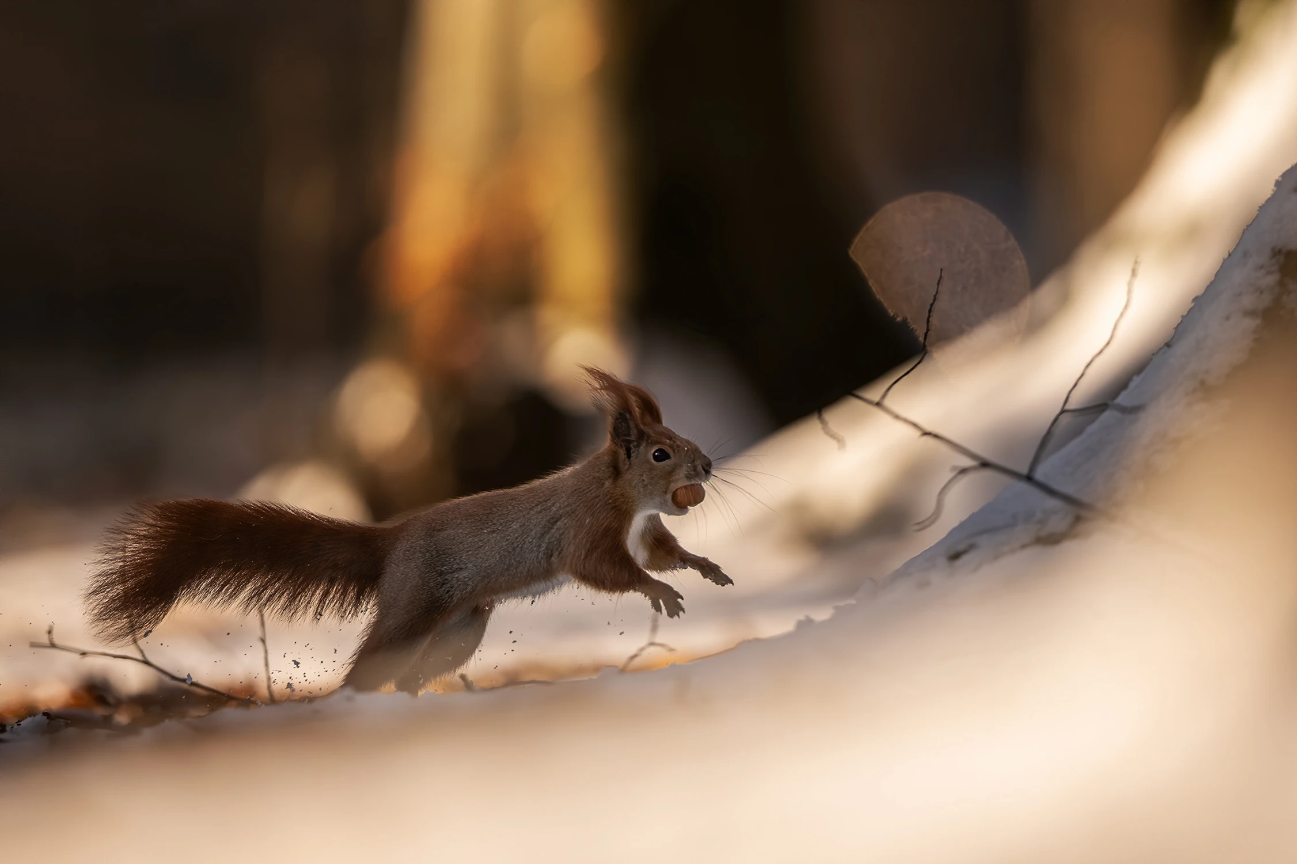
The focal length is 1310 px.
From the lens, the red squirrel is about 29 inches away.
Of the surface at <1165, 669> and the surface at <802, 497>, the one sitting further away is the surface at <802, 497>.
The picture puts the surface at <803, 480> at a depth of 41 inches.
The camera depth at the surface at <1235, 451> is 28 inches.
